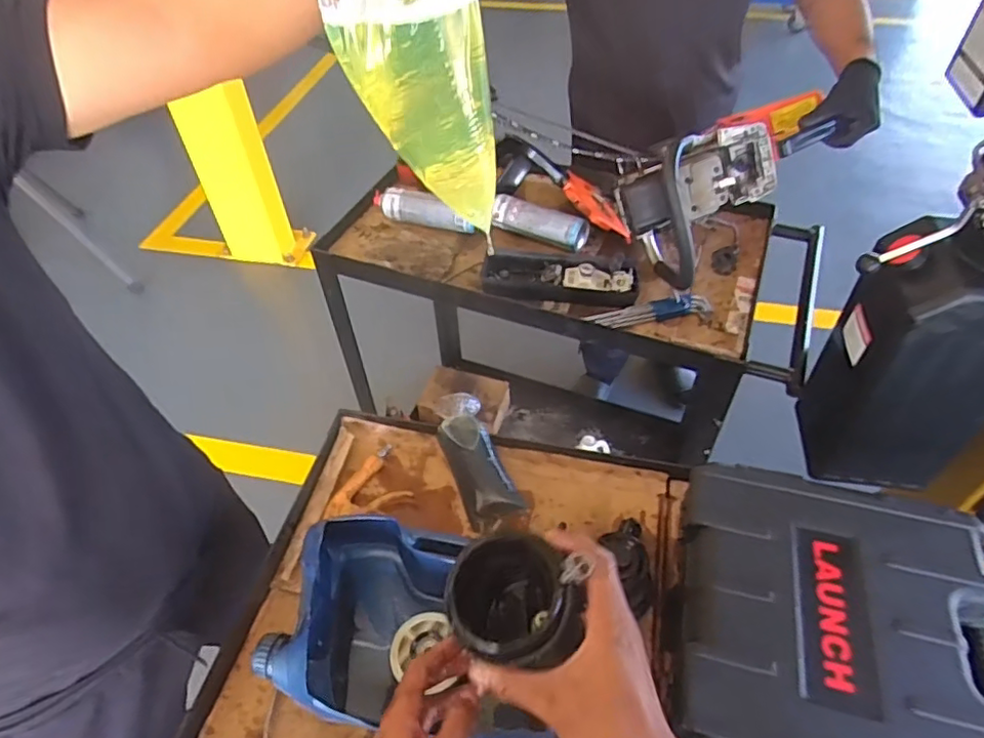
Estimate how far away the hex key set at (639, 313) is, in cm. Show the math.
Edge pixels: (585, 321), (709, 302)
Real size ≈ 22.1 cm
Apparent size = sqrt((709 - 585)^2 + (321 - 302)^2) = 125 px
Focal length ≈ 610 px
Distance from the camera = focal length * real size / apparent size = 610 * 22.1 / 125 = 107.8 cm
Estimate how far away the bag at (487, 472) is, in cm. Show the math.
Edge pixels: (450, 395), (504, 527)
Real size ≈ 19.9 cm
Apparent size = sqrt((504 - 450)^2 + (527 - 395)^2) = 143 px
Distance from the camera = focal length * real size / apparent size = 610 * 19.9 / 143 = 84.9 cm
